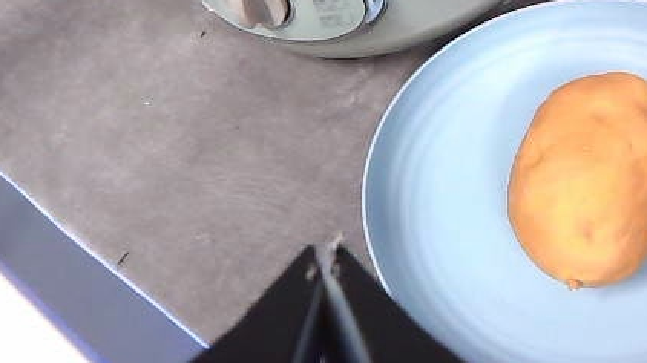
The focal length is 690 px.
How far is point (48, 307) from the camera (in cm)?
41.1
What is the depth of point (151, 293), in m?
0.381
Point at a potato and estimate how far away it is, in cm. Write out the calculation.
Location: (586, 192)
Edge pixels: (561, 280), (618, 72)
Span in pixels = √((618 - 561)² + (280 - 72)²) = 216 px
Physical span ≈ 9.1 cm
Distance = focal length × physical span / span in pixels = 690 × 9.1 / 216 = 29.1 cm
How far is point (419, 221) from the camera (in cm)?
34.3
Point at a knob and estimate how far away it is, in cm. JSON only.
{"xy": [256, 2], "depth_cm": 34.0}
